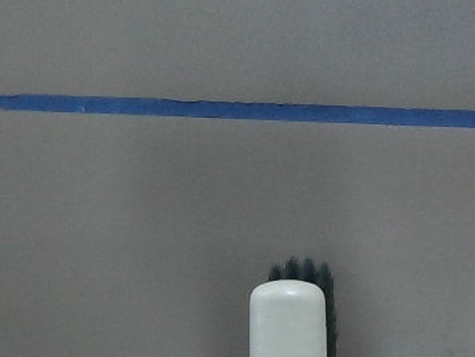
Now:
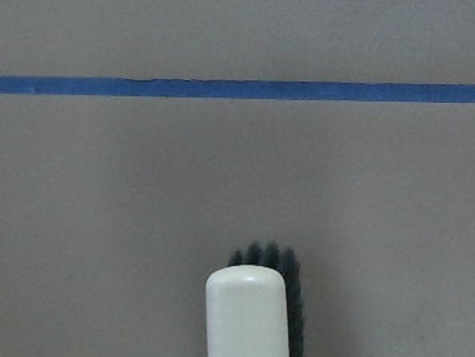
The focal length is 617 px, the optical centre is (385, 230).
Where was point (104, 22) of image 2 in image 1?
[153, 46]
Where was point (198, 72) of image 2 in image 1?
[241, 96]
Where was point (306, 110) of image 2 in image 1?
[343, 133]
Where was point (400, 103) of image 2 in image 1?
[433, 128]
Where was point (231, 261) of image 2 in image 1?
[271, 276]
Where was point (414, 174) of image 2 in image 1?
[445, 196]
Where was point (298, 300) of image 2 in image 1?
[331, 314]
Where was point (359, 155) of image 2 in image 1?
[393, 177]
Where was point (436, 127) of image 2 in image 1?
[467, 151]
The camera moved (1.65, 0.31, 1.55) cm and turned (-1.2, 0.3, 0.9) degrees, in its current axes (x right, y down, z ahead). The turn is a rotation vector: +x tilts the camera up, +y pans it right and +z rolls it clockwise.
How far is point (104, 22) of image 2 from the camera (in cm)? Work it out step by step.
In image 1: (153, 46)
Lens distortion: small
With the camera's turn undone = (153, 46) rotated by (1.2, -0.3, -0.9) degrees = (145, 35)
Disparity in x = 145 − 104 = 41 px
Pixels from centre = 145 − 385 = -240 px
Depth = (focal length × move right − pixels from centre × move ahead) / disparity = (617 × 1.65 − (-240) × 1.55) / 41 = (1018.05 − (-372)) / 41 = 1390.05 / 41 = 33.9 cm
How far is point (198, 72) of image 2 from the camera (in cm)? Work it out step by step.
In image 1: (241, 96)
Lens distortion: small
With the camera's turn undone = (241, 96) rotated by (1.2, -0.3, -0.9) degrees = (235, 85)
Disparity in x = 235 − 198 = 37 px
Pixels from centre = 235 − 385 = -150 px
Depth = (focal length × move right − pixels from centre × move ahead) / disparity = (617 × 1.65 − (-150) × 1.55) / 37 = (1018.05 − (-232.5)) / 37 = 1250.55 / 37 = 33.8 cm
